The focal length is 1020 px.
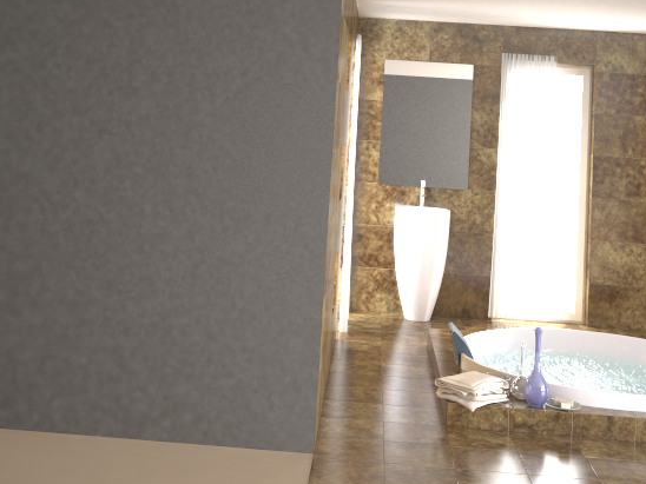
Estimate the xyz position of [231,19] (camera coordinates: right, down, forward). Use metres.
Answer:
(-0.46, -1.10, 5.02)

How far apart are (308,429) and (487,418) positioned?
1.11m

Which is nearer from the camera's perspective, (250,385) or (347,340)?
(250,385)

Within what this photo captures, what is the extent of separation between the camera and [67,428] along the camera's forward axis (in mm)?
5281

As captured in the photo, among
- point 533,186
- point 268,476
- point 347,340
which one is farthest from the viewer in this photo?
point 533,186

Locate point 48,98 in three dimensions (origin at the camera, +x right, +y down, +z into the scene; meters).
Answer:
(-1.38, -0.71, 5.11)

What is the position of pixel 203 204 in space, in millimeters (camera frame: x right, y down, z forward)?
(-590, -188, 5127)

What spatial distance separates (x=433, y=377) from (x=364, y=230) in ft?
7.56

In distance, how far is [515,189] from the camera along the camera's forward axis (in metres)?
8.79

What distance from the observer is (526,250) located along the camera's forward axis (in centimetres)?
886

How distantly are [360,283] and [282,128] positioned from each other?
4.06 metres

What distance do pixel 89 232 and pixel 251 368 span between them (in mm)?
1034

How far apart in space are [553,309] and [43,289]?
5.84 metres

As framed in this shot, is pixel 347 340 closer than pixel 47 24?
No

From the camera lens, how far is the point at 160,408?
17.2 feet

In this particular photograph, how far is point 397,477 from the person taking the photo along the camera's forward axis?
4981mm

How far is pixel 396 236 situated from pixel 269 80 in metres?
3.76

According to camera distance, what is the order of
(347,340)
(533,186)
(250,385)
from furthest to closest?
(533,186) → (347,340) → (250,385)

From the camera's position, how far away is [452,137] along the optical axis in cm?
880

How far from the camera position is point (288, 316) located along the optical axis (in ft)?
16.9

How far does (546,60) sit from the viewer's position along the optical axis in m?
8.66

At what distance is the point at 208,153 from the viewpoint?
510cm
